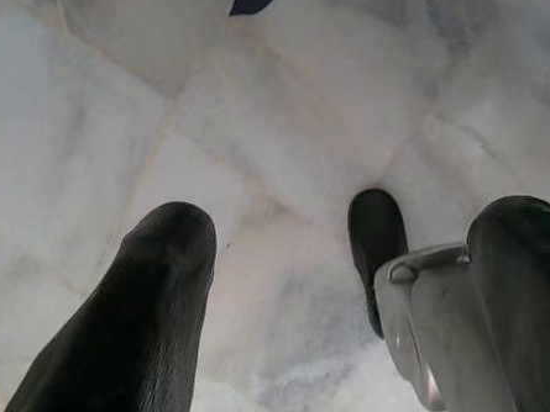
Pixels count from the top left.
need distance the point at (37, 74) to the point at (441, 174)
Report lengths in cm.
53.9 centimetres

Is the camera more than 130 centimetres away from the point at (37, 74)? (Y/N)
N

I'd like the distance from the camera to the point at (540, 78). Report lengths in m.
0.588 metres

